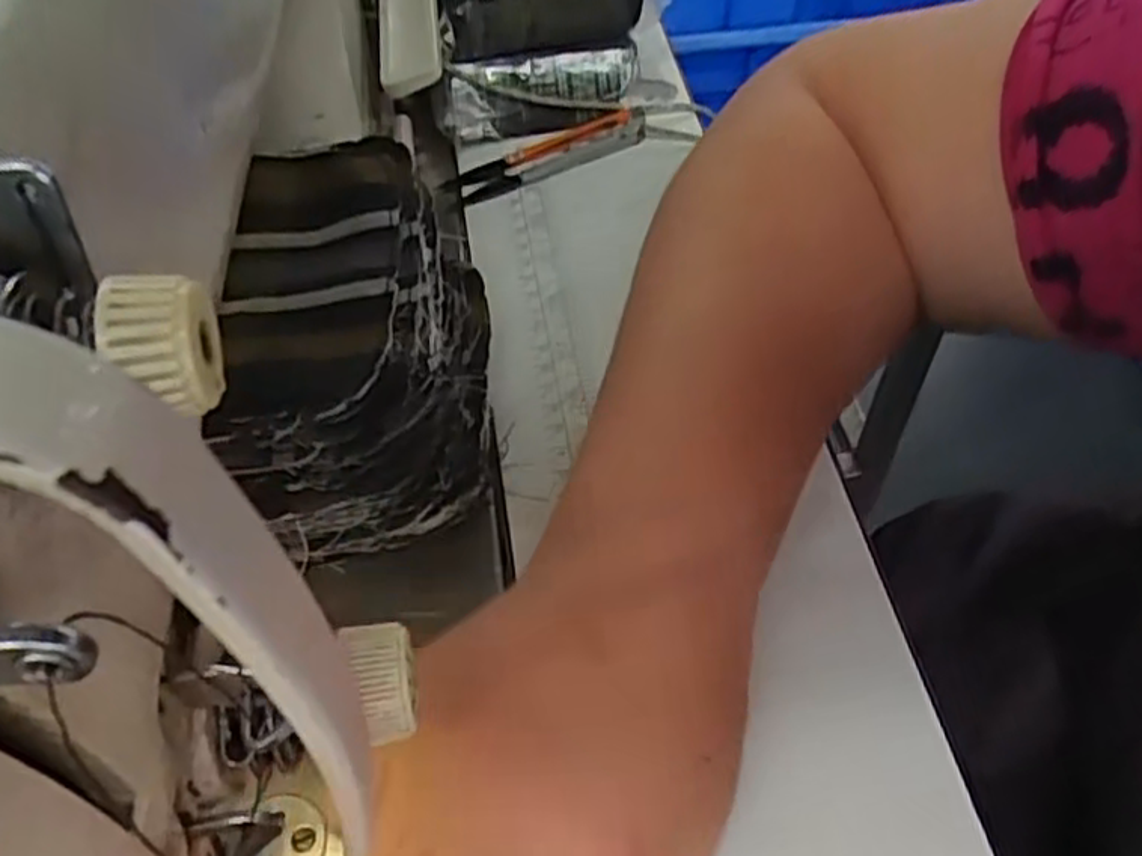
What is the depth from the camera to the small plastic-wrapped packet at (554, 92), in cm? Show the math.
Edges: (449, 106), (636, 82)
True span parallel to the image plane ≈ 8.9 cm
Apparent span = √((636 − 449)² + (106 − 82)²) = 189 px
Focal length ≈ 970 px
Depth = focal length × true span ÷ apparent span = 970 × 8.9 ÷ 189 = 45.7 cm
